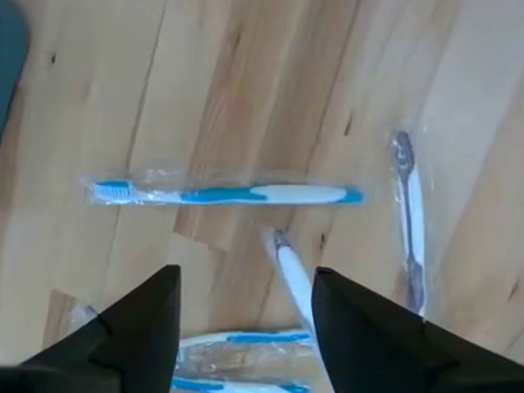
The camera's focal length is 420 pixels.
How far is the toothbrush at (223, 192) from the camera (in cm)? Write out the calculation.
Actual size ~ 18.8 cm
Edges: (91, 191), (362, 195)
Apparent size = sqrt((362 - 91)**2 + (195 - 191)**2) = 271 px
Depth = focal length * actual size / apparent size = 420 * 18.8 / 271 = 29.1 cm
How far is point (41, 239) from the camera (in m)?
0.34
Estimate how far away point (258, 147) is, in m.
0.28
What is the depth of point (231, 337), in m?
0.30
